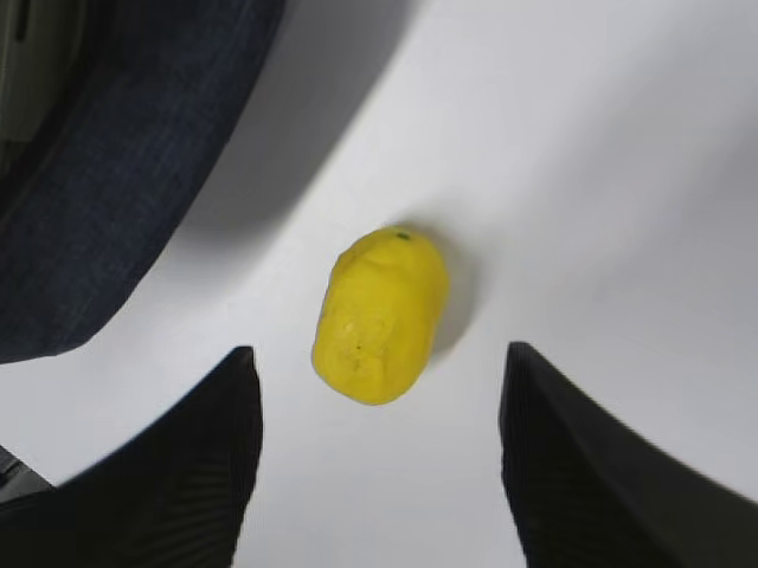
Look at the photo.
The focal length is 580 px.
How far should the jaws open to grab the lemon @ 379,312 in mm?
=> Close to 38 mm.
I'm curious how long the lemon @ 379,312 is. Report lengths in mm.
=> It's about 59 mm long.
If I'm looking through this camera, how far away is the lemon @ 379,312 in mm?
=> Its depth is about 182 mm.
